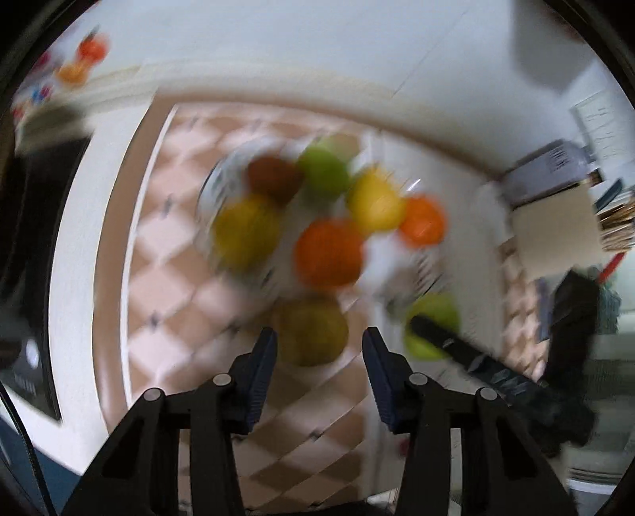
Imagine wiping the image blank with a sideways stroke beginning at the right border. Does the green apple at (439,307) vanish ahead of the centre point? yes
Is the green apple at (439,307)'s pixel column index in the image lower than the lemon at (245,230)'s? no
